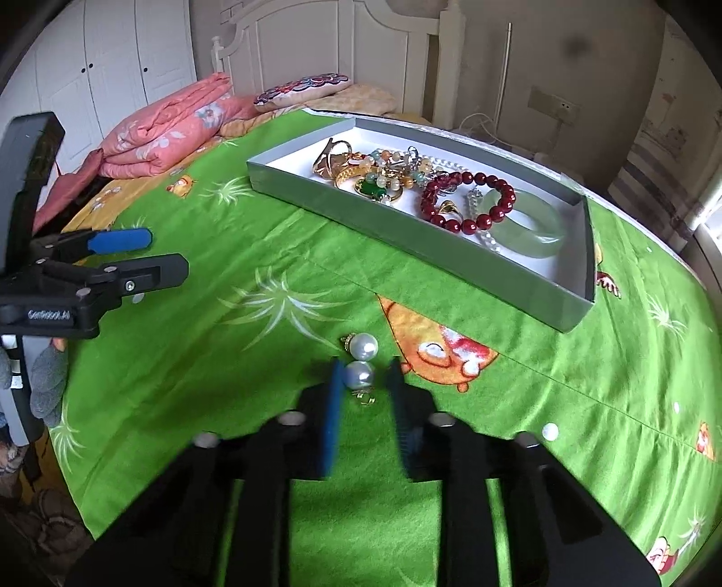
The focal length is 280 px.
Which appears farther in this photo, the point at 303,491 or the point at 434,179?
the point at 434,179

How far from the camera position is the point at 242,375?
0.417ft

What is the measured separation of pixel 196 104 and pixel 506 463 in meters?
1.268

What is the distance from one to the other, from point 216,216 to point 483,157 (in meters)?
0.272

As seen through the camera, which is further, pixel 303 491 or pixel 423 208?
pixel 423 208

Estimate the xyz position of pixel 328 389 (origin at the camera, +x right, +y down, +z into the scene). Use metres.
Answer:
(-0.012, 0.032, 0.094)

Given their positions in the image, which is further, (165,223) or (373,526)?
(165,223)

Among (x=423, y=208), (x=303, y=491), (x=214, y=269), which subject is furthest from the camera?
(x=423, y=208)

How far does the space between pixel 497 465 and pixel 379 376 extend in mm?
75

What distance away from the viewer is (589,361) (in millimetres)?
126

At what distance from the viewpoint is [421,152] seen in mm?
280

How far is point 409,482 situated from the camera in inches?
3.81

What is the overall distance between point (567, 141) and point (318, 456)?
1.096 metres

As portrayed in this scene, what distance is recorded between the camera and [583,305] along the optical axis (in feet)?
0.388

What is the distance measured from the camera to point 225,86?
2.738 feet

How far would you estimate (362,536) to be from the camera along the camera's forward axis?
8.2 centimetres

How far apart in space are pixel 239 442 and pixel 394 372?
0.064 metres

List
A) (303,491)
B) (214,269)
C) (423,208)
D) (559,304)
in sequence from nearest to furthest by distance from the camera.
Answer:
1. (303,491)
2. (559,304)
3. (214,269)
4. (423,208)

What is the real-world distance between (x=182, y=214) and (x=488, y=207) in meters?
0.277

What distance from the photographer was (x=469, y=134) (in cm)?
77.6

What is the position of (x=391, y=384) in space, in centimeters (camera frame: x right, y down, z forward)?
(1.1, 3.3, 10.4)

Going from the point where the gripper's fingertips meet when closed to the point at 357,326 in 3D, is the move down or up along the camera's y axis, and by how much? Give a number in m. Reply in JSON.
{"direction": "up", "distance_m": 0.022}

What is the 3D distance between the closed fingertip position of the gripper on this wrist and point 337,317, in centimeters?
3.7

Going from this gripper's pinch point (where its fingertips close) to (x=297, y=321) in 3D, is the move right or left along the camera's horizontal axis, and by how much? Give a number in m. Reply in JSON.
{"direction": "left", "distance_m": 0.037}

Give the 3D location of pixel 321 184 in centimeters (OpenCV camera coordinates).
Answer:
(-3.0, -8.0, 18.3)

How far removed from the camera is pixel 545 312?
13.9cm

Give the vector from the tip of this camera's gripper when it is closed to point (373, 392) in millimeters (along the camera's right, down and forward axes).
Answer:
(4, 7, -6)
